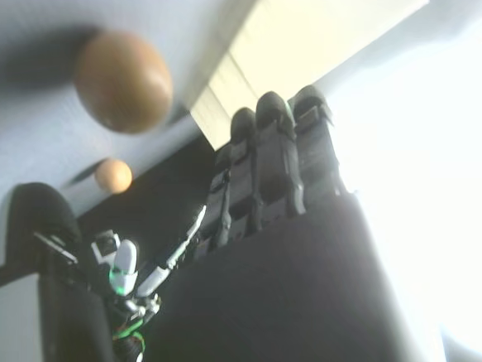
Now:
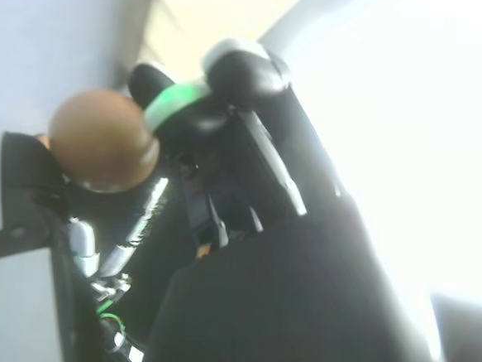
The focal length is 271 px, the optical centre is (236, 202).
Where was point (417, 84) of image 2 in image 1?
[455, 142]
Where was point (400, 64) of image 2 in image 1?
[439, 123]
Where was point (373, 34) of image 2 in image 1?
[413, 94]
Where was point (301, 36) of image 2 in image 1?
[343, 89]
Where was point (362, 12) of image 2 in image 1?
[404, 74]
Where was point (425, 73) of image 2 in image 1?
[463, 133]
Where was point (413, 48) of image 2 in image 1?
[453, 110]
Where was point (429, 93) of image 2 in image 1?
[467, 152]
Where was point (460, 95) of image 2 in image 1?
out of view
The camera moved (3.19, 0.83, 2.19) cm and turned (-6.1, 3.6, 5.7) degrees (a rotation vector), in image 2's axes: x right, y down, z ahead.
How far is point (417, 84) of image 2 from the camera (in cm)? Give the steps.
Match in image 1: (455, 142)
Lens distortion: small
With the camera's turn undone = (455, 142) rotated by (6.1, -3.6, -5.7) degrees = (427, 94)
Parallax in x = 427 - 417 = 10 px
Pixels from centre = 427 - 236 = 191 px
Depth = (focal length * move right - pixels from centre * move ahead) / parallax = (271 * 3.19 - 191 * 2.19) / 10 = (864.49 - 418.29) / 10 = 446.2 / 10 = 44.6 cm
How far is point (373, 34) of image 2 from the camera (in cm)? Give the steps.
Match in image 1: (413, 94)
Lens distortion: small
With the camera's turn undone = (413, 94) rotated by (6.1, -3.6, -5.7) degrees = (385, 47)
Parallax in y = 47 - 34 = 13 px
Pixels from centre = 47 - 202 = -155 px
Depth = (focal length * move down - pixels from centre * move ahead) / parallax = (271 * 0.83 - (-155) * 2.19) / 13 = (224.93 - (-339.45)) / 13 = 564.38 / 13 = 43.4 cm
